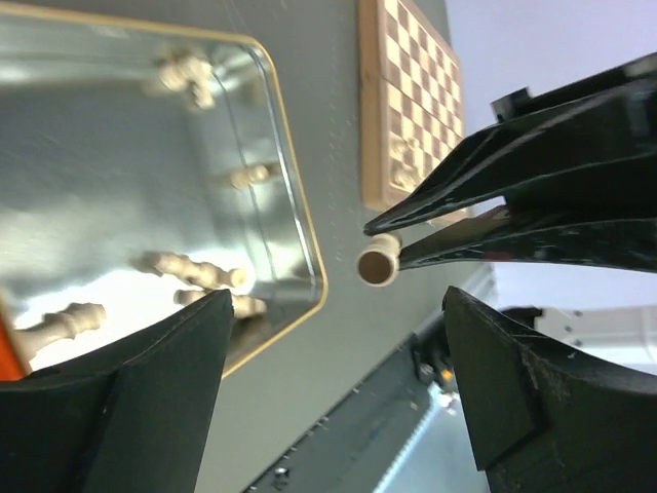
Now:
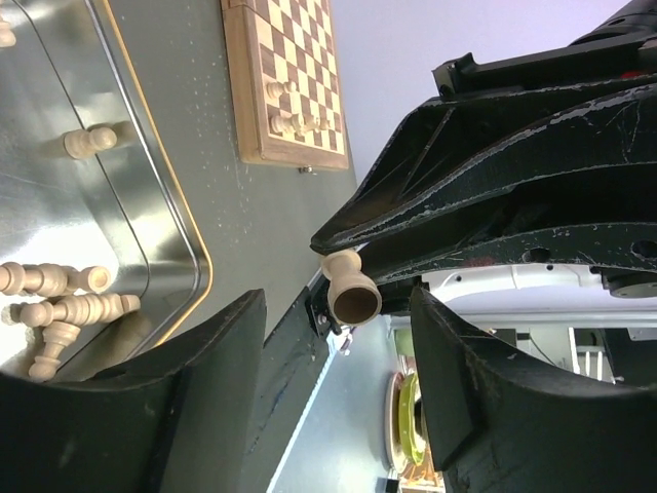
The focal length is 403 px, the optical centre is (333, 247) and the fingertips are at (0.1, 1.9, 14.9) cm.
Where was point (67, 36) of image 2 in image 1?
[245, 99]
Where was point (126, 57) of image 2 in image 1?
[283, 114]
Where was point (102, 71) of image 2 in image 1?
[264, 123]
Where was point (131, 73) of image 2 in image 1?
[285, 126]
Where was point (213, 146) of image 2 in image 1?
[340, 190]
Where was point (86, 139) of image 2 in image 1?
[246, 173]
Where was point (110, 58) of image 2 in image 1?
[271, 113]
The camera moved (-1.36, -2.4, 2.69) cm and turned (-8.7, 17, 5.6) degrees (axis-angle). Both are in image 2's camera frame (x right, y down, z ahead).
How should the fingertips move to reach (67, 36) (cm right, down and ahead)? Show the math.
Same point in image 1: (245, 99)
Lens distortion: small, but the shift is too small to rely on once the turn is undone
Estimated depth ≈ 20.5 cm
Right of the camera ≈ -13.8 cm
Down from the camera ≈ -10.9 cm
From the fingertips = (right, down, depth) - fingertips = (-13.8, -10.9, 20.5) - (0.1, 1.9, 14.9) = (-13.9, -12.8, 5.6) cm
Would the fingertips close on that exact spot? no
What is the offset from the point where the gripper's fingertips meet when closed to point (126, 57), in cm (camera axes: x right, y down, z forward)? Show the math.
Same point in image 1: (283, 114)
Lens distortion: small, but the shift is too small to rely on once the turn is undone
Estimated depth ≈ 20.1 cm
Right of the camera ≈ -10.5 cm
Down from the camera ≈ -9.6 cm
From the fingertips = (right, down, depth) - fingertips = (-10.5, -9.6, 20.1) - (0.1, 1.9, 14.9) = (-10.6, -11.5, 5.2) cm
Would the fingertips close on that exact spot? no
